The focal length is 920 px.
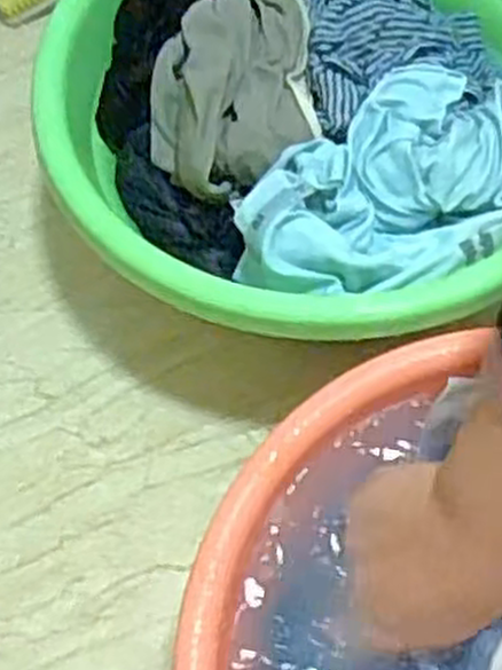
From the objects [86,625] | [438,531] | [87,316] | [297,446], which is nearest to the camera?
[438,531]

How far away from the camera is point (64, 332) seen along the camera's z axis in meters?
0.637

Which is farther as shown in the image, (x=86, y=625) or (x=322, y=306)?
(x=86, y=625)

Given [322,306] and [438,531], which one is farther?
[322,306]

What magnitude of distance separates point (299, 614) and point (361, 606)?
3.0 centimetres

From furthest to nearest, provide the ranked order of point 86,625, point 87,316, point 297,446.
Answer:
1. point 87,316
2. point 86,625
3. point 297,446

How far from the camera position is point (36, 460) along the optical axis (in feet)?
1.956

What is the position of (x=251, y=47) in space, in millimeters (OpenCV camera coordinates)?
(0, -185, 586)

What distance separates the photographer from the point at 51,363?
0.628 metres

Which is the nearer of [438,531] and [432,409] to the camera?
[438,531]

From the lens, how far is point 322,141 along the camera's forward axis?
0.562 meters

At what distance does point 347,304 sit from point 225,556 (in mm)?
149

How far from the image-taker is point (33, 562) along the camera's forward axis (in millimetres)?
568

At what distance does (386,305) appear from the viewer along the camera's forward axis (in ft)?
1.631

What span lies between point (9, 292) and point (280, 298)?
24.6 cm

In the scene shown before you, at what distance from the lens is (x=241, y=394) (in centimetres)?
61.4

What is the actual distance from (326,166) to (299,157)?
0.69 inches

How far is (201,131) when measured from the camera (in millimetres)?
579

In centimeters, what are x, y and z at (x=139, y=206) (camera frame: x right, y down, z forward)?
(-7.3, -8.4, 59.7)

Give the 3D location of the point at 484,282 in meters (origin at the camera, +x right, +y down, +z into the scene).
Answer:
(0.125, -0.028, 0.489)

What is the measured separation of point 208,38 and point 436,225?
188 mm

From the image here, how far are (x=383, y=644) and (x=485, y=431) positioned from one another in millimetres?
121

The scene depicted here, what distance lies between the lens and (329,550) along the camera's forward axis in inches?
17.78
